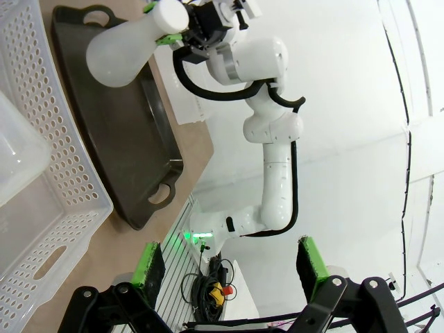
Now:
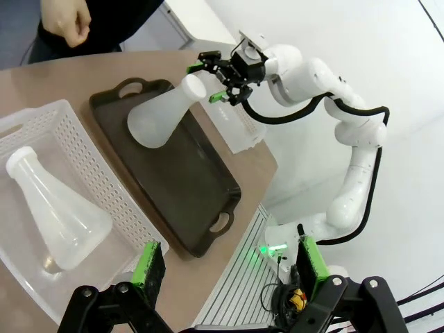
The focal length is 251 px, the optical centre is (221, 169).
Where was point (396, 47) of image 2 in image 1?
[353, 67]
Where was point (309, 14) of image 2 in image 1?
[279, 14]
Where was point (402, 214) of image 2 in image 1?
[322, 224]
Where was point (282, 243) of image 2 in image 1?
[207, 231]
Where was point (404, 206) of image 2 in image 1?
[325, 217]
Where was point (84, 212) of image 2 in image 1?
[16, 131]
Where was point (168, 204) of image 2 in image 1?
[109, 158]
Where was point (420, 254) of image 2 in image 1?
[334, 265]
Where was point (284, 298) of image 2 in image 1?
[204, 291]
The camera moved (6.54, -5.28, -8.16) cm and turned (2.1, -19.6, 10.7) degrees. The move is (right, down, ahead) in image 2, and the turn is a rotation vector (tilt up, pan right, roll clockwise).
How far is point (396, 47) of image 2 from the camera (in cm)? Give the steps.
Same point in image 1: (353, 67)
Lens distortion: too large to triangulate
Depth ≈ 114.0 cm
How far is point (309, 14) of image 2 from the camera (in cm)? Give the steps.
Same point in image 1: (279, 14)
Lens distortion: too large to triangulate
Depth ≈ 126.7 cm
